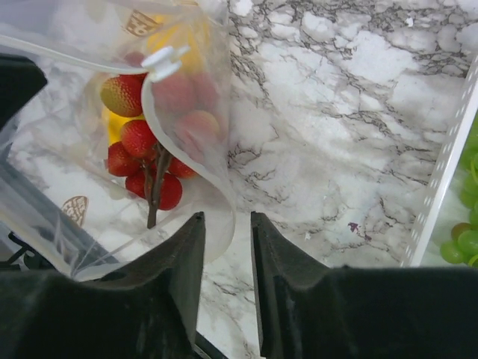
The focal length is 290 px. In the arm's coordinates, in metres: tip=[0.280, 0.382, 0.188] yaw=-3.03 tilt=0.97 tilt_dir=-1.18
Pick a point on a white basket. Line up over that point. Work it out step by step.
White basket: at (461, 131)
Spot straight below the gripper: (297, 206)
Offset right in the image ≈ 0.122 m
Offset up in the image ≈ 0.051 m
Image right, in the arm's axes = (cos(yaw), sin(yaw)) = (cos(-3.03), sin(-3.03)) = (-0.994, -0.111)
Image up, in the arm's axes = (-sin(yaw), cos(yaw)) = (0.111, -0.994)
Move = offset right × image right + offset up × image up = 0.122 × (-0.994, -0.111) + 0.051 × (0.111, -0.994) = (-0.116, -0.064) m
Goal = tip + move = (0.280, 0.382) + (-0.116, -0.064) = (0.164, 0.318) m
Length of the move = √((-0.116)² + (-0.064)²) = 0.132 m
Already lined up (within 0.02 m)? 0.132 ≥ 0.02, so no
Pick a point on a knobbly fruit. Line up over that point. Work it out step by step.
Knobbly fruit: at (122, 164)
Spot straight below the gripper: (297, 206)
Offset right in the image ≈ -0.141 m
Offset up in the image ≈ 0.042 m
Image right, in the arm's axes = (cos(yaw), sin(yaw)) = (cos(-3.03), sin(-3.03)) = (-0.994, -0.111)
Image up, in the arm's axes = (-sin(yaw), cos(yaw)) = (0.111, -0.994)
Move = offset right × image right + offset up × image up = -0.141 × (-0.994, -0.111) + 0.042 × (0.111, -0.994) = (0.145, -0.026) m
Goal = tip + move = (0.280, 0.382) + (0.145, -0.026) = (0.425, 0.356) m
Length of the move = √(0.145² + (-0.026)²) = 0.147 m
Already lined up (within 0.02 m)? 0.147 ≥ 0.02, so no
